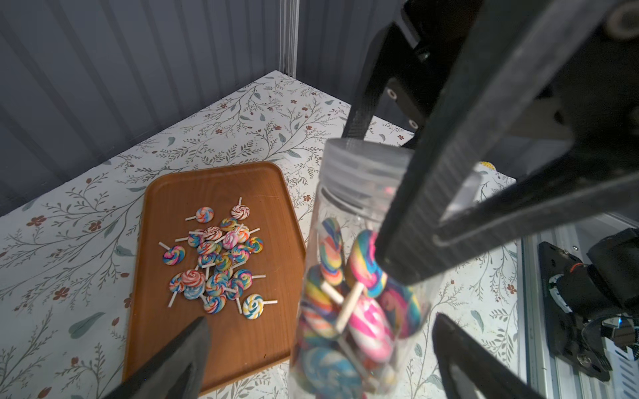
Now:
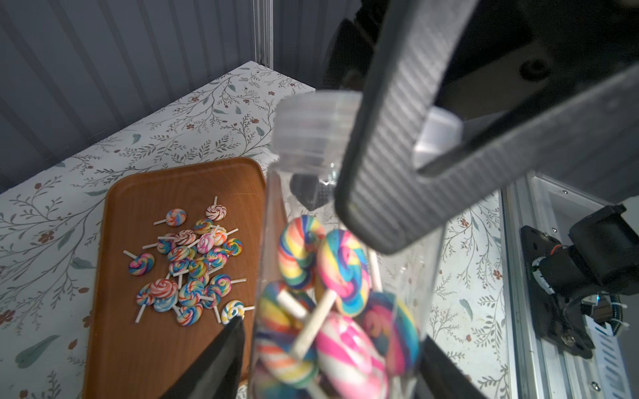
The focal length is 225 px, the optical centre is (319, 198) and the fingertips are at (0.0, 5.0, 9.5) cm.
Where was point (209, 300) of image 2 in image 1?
[232, 292]
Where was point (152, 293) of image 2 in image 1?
[183, 281]
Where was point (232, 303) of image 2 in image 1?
[253, 296]
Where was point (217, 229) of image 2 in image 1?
[241, 228]
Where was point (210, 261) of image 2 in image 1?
[234, 257]
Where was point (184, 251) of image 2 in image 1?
[212, 246]
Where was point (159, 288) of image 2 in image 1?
[189, 278]
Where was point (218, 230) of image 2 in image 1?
[242, 228]
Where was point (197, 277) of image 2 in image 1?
[222, 270]
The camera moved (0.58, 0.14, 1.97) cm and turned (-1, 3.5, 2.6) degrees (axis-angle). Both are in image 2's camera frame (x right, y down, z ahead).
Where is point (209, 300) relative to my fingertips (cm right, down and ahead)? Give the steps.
Same point in image 1: (232, 292)
Lens distortion: small
With the camera's turn undone = (232, 292) rotated by (1, -3.5, -2.6) degrees = (221, 294)
Parallax in x = 221 - 209 = 12 px
Pixels from centre = 221 - 319 = -98 px
Depth = (focal length × move right - pixels from centre × move ahead) / parallax = (225 × 0.58 - (-98) × 1.97) / 12 = (130.5 - (-193.06)) / 12 = 323.56 / 12 = 27.0 cm
Right of the camera ≈ -13.2 cm
Down from the camera ≈ 11.4 cm
Offset = (right, down, depth) - fingertips = (-13.2, 11.4, 27.0) - (0.0, 5.0, 9.5) = (-13.2, 6.4, 17.5) cm
Between the fingers? no
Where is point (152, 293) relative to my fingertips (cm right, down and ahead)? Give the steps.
Same point in image 1: (183, 281)
Lens distortion: small
With the camera's turn undone = (183, 281) rotated by (1, -3.5, -2.6) degrees = (169, 286)
Parallax in x = 169 - 152 = 17 px
Pixels from centre = 169 - 319 = -150 px
Depth = (focal length × move right - pixels from centre × move ahead) / parallax = (225 × 0.58 - (-150) × 1.97) / 17 = (130.5 - (-295.5)) / 17 = 426 / 17 = 25.1 cm
Right of the camera ≈ -18.7 cm
Down from the camera ≈ 9.9 cm
Offset = (right, down, depth) - fingertips = (-18.7, 9.9, 25.1) - (0.0, 5.0, 9.5) = (-18.7, 4.9, 15.6) cm
Between the fingers? no
